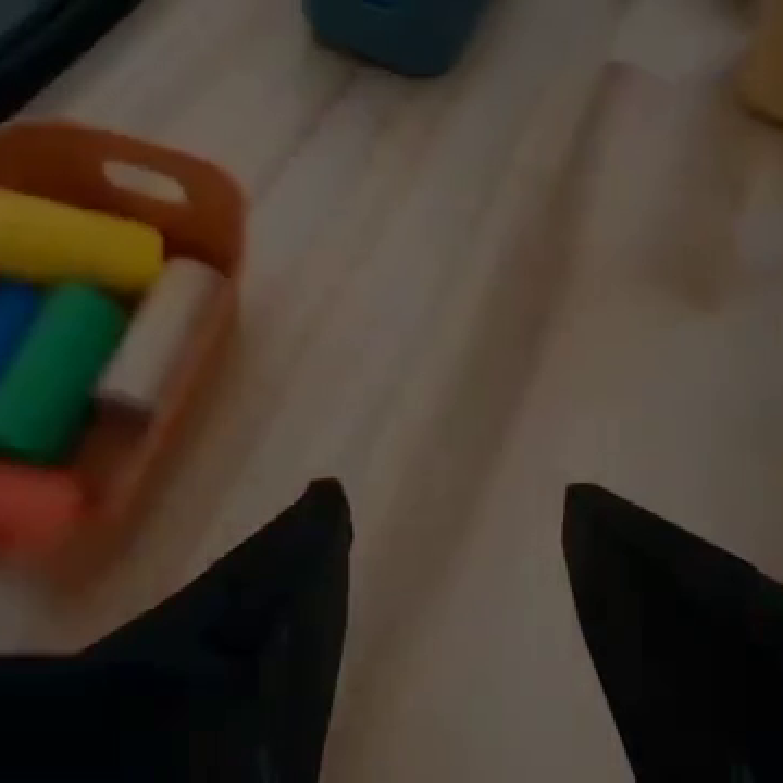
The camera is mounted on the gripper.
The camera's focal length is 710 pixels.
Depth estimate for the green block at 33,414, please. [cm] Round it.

about 22 centimeters

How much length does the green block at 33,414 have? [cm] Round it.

about 6 centimeters

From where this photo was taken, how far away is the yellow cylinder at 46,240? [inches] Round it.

about 9 inches

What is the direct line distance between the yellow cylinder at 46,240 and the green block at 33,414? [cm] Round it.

about 6 centimeters

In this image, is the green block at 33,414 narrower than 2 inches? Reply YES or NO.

YES

